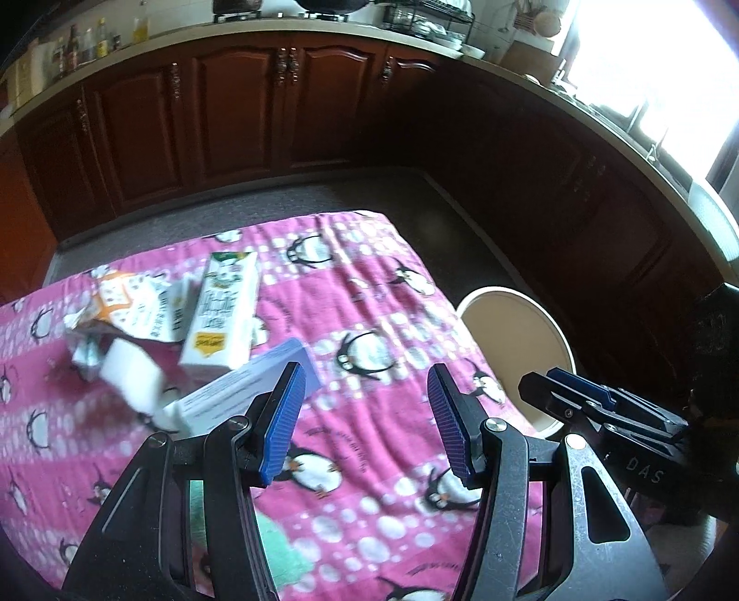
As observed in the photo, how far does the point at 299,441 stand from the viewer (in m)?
0.200

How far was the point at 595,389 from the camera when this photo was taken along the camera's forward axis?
14.3 centimetres

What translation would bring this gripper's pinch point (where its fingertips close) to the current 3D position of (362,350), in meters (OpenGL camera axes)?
(-0.003, -0.008, -0.126)

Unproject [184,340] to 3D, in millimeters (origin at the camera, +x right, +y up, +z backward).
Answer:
(-156, -32, -210)

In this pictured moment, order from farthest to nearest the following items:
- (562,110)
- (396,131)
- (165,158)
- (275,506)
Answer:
1. (396,131)
2. (165,158)
3. (562,110)
4. (275,506)

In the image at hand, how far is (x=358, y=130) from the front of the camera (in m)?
1.132

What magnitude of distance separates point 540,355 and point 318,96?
3.807 feet

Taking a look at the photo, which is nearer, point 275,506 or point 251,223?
point 275,506

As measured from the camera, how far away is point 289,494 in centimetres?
17.3

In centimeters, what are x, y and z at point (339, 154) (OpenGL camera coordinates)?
(-12.4, 69.8, -120.7)

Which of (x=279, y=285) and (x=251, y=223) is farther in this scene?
(x=251, y=223)

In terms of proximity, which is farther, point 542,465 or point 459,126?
point 459,126

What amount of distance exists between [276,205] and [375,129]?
57.9 cm

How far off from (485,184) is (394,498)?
1294mm

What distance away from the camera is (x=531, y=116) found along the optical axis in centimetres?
78.7

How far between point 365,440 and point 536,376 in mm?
139

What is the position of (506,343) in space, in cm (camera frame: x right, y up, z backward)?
(29.6, -8.5, -54.2)

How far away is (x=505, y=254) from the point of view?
3.835 feet

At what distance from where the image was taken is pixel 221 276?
23.1 centimetres

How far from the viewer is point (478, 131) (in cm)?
104.9

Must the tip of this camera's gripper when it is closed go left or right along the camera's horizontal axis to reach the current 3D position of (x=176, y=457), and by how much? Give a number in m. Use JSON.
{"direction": "left", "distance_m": 0.054}

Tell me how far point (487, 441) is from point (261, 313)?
0.769 feet

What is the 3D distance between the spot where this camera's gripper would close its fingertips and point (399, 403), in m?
0.117

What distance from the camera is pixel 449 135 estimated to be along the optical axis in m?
1.204

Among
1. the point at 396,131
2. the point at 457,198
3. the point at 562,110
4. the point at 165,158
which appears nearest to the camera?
the point at 562,110

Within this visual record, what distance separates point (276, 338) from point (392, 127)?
4.251ft

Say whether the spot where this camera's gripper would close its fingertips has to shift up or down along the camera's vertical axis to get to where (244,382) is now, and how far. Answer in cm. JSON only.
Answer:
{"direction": "down", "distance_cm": 2.0}
